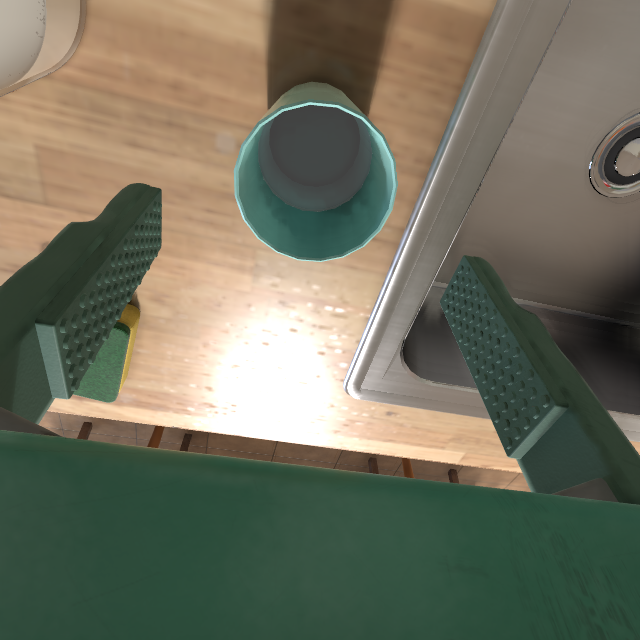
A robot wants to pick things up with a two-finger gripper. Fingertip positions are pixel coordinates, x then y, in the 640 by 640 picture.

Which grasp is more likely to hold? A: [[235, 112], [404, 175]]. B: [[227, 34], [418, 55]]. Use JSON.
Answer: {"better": "A", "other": "slips"}

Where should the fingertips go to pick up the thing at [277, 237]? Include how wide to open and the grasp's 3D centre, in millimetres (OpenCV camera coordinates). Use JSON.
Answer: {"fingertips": [[227, 179], [397, 196]], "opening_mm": 90, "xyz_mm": [-3, -69, 213]}

